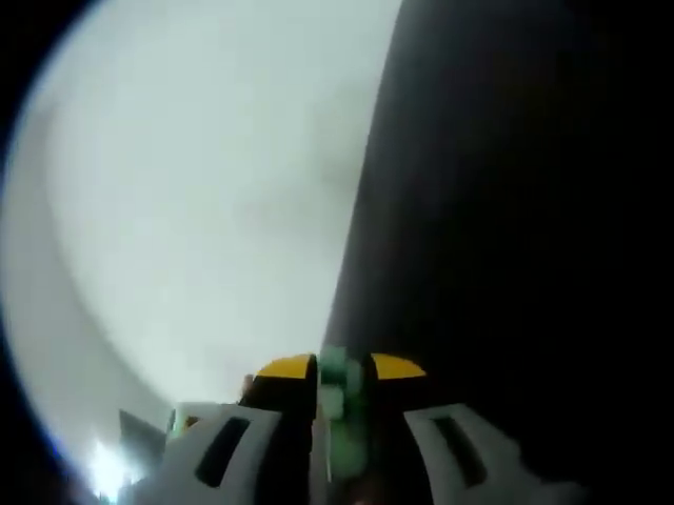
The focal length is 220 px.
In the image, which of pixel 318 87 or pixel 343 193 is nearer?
pixel 318 87

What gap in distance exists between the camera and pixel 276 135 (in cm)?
38.1

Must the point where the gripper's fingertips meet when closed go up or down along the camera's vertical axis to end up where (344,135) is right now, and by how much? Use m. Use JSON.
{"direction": "up", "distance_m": 0.284}

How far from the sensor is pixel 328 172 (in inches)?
16.66

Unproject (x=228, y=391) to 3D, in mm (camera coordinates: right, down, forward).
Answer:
(-603, 758, 931)

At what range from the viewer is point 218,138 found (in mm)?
371

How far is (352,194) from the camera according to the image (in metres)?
0.446

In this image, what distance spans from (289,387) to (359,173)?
0.415 m

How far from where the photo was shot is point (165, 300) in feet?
1.938

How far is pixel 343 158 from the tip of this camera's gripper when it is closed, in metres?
0.373

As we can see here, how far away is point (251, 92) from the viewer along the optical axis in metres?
0.329

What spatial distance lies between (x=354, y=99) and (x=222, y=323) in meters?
0.727

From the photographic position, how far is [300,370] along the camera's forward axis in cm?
9.0

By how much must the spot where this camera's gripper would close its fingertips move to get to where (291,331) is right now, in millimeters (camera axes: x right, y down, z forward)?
(-158, 189, 524)

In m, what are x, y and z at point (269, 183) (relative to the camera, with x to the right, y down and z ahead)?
(-0.144, -0.145, 0.430)

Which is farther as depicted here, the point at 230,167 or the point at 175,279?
the point at 175,279

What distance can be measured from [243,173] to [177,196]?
7.70 inches

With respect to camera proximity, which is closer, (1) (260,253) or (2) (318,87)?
(2) (318,87)

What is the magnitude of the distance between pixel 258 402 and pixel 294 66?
0.484m

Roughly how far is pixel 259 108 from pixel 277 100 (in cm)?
3.9

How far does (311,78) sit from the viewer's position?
1.062ft

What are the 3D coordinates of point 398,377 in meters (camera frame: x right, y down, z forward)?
(0.026, 0.054, 0.083)

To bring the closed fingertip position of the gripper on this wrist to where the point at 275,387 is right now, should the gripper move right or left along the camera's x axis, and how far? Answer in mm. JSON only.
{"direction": "left", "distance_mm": 37}

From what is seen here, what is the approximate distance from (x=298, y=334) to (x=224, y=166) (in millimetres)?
519

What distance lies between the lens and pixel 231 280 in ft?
1.802
